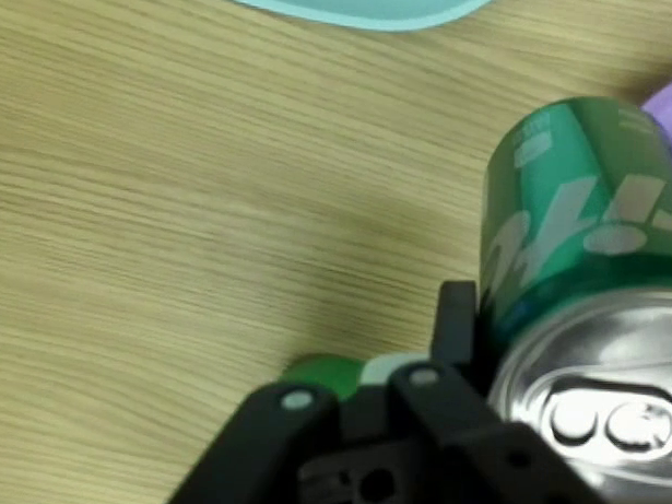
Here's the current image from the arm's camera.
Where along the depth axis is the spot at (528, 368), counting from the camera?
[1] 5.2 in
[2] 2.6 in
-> [1] 5.2 in
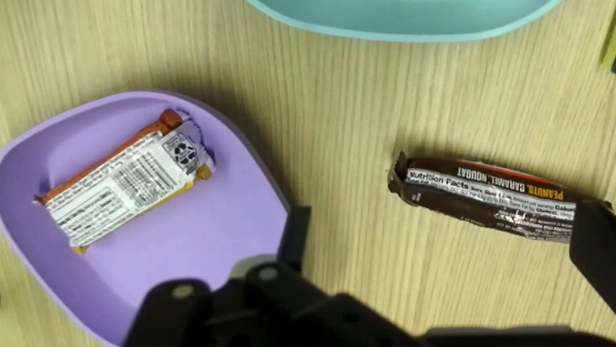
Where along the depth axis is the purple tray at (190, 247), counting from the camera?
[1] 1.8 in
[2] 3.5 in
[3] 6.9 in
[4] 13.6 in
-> [4] 13.6 in
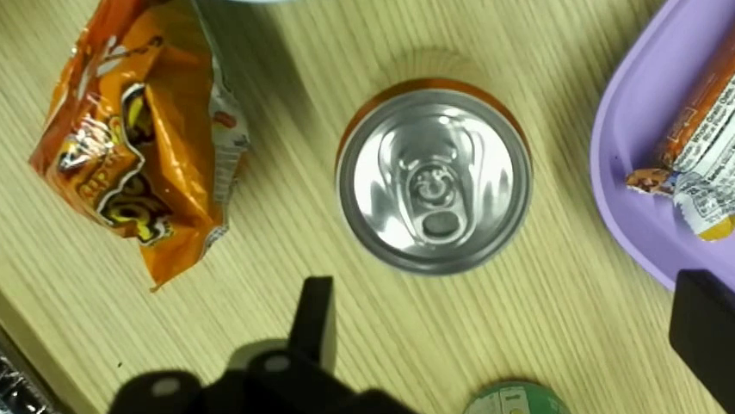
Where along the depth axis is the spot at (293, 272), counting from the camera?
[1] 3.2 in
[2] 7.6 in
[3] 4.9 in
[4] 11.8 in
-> [4] 11.8 in
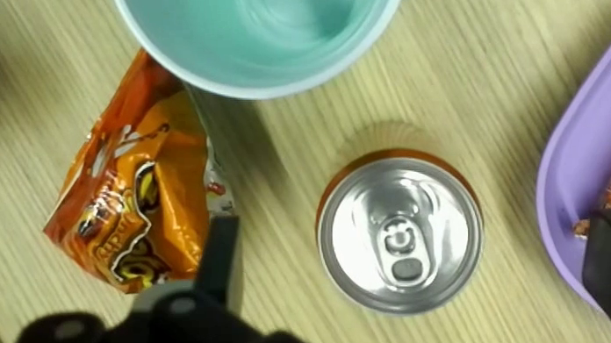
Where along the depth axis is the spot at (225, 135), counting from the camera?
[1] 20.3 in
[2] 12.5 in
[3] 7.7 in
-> [2] 12.5 in
